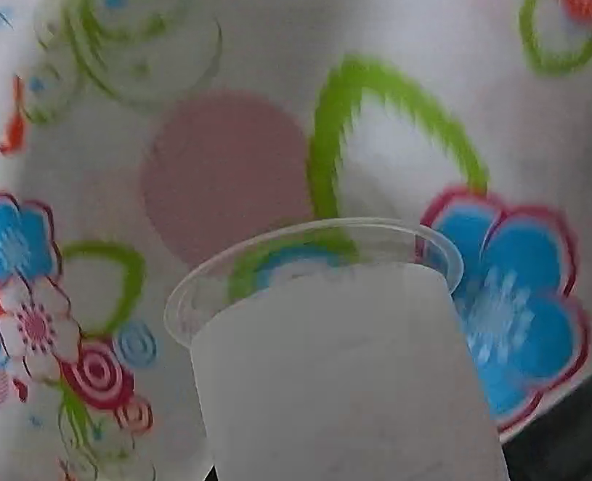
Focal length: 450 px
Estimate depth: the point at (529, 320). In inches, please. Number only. 5.8
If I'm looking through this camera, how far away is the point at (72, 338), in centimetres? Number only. 15.1
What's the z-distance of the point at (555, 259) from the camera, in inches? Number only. 5.7
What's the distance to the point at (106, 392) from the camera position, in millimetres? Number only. 154
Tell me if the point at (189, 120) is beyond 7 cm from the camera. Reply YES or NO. YES
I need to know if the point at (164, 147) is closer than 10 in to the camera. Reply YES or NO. YES
